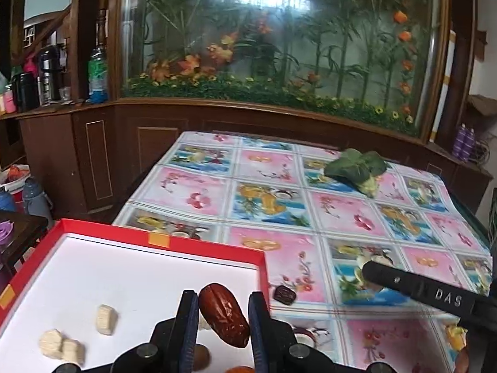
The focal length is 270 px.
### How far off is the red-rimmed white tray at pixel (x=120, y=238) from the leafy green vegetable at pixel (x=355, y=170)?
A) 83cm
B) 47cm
B

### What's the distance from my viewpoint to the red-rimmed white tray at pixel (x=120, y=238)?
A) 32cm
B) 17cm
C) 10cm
A

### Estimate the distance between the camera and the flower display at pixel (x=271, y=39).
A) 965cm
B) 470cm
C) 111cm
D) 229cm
C

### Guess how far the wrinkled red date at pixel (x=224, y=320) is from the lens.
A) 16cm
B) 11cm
B

